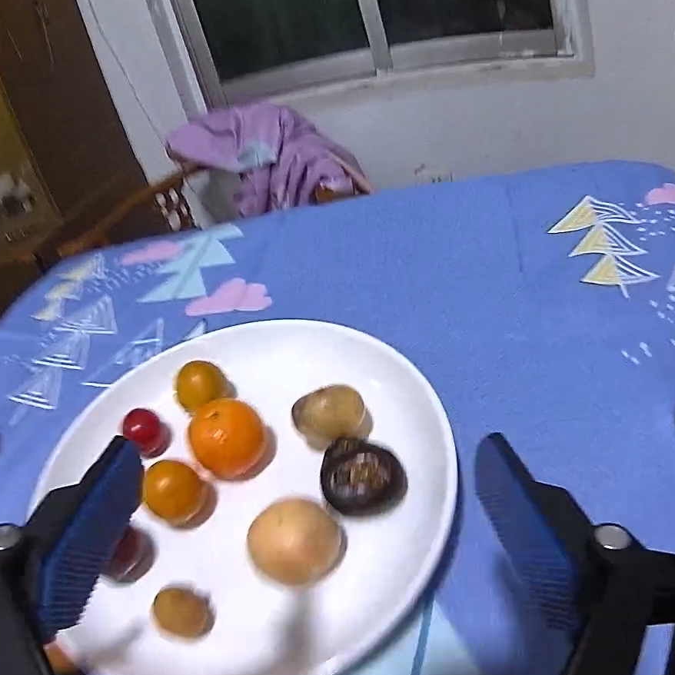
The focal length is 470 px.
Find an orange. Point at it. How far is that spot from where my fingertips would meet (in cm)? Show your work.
Where the fingertips would meet: at (314, 443), depth ≈ 12.9 cm
Orange: at (224, 432), depth ≈ 25.7 cm
Ahead = object depth − fingertip depth = 25.7 − 12.9 = 12.8 cm
Right of the fingertips ≈ -5.0 cm
Down from the fingertips ≈ 3.0 cm
Total distance = √(ahead² + right² + down²) = √(12.8² + (-5.0)² + 3.0²) = 14.1 cm
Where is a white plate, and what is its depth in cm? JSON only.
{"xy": [275, 640], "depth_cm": 18.6}
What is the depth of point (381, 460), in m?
0.230
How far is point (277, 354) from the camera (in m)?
0.332
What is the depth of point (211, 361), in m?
0.343
